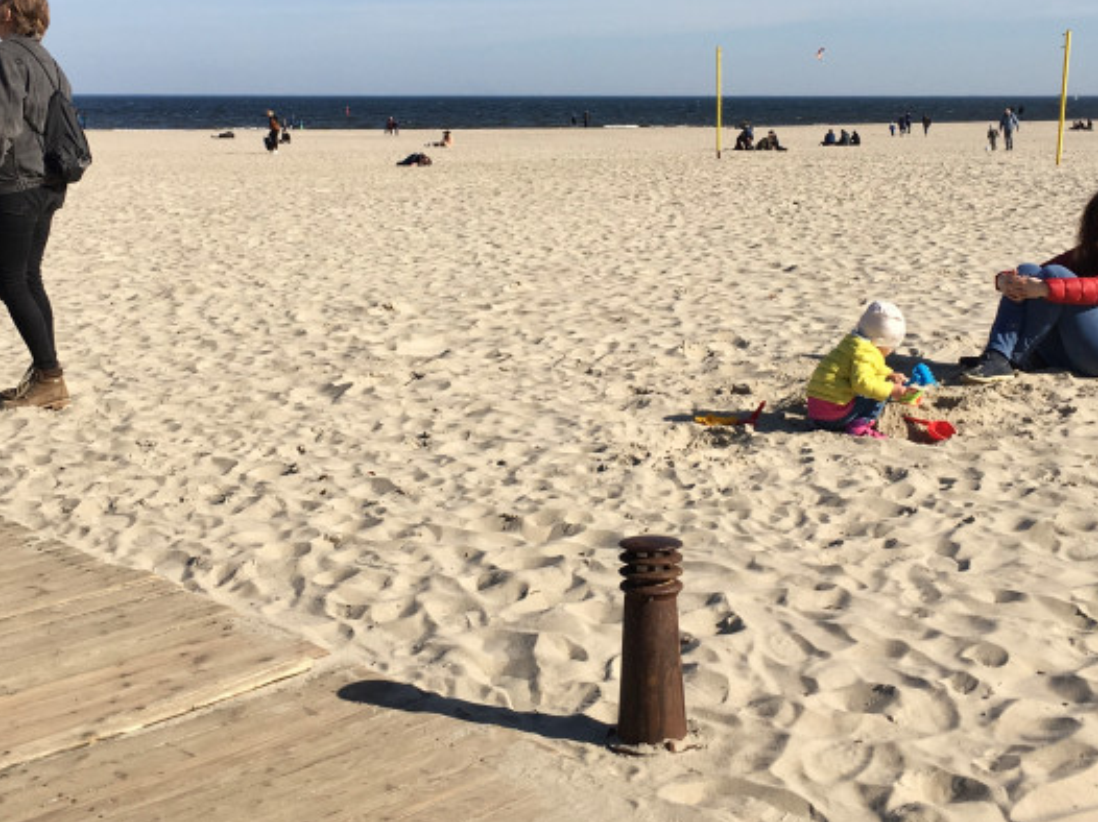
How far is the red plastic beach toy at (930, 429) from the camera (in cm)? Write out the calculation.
Endpoints: (906, 428), (956, 433)
True size ≈ 23.9 cm
Size in pixels = √((956 - 906)² + (433 - 428)²) = 50 px
Focal length ≈ 1320 px
Distance from the camera = focal length × true size / size in pixels = 1320 × 23.9 / 50 = 631.0 cm
